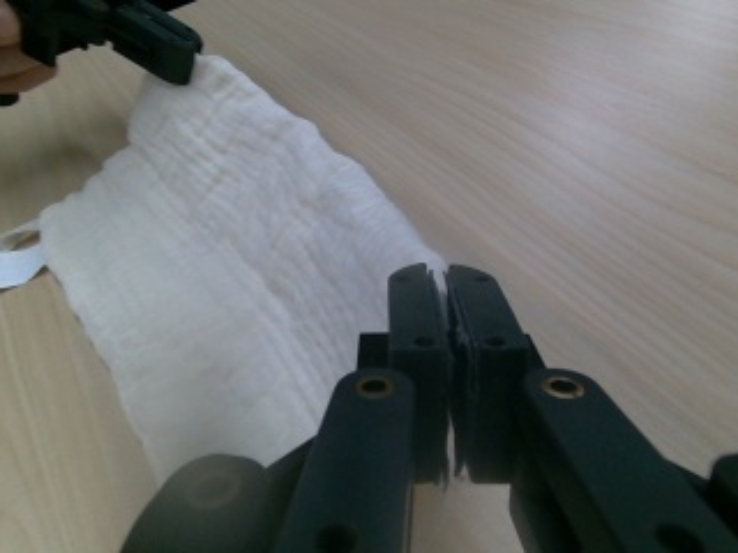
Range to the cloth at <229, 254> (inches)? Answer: 9.7 inches.
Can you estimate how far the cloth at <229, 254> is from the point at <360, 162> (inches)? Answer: 3.7 inches.
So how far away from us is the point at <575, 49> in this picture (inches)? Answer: 13.0 inches.
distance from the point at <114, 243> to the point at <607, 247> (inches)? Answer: 9.8 inches.
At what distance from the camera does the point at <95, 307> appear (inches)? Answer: 9.7 inches.
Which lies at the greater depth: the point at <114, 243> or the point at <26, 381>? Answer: The point at <114, 243>.
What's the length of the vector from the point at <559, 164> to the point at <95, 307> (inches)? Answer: 9.6 inches.
